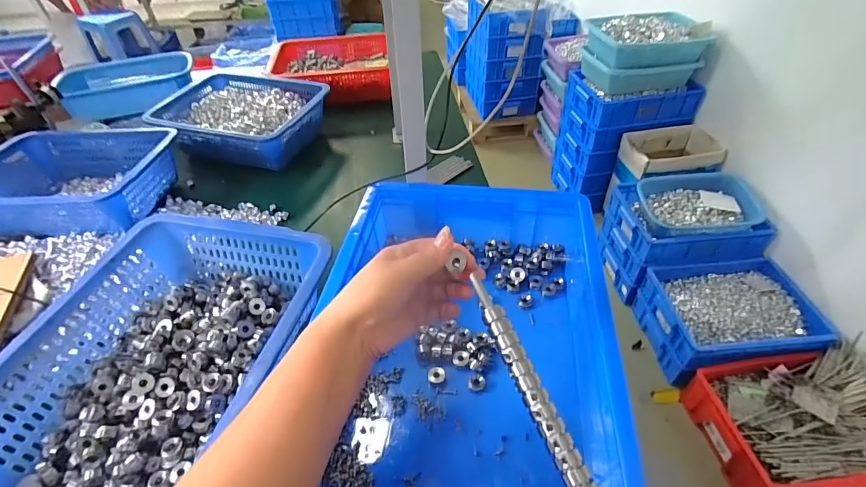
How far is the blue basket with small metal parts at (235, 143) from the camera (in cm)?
86.4
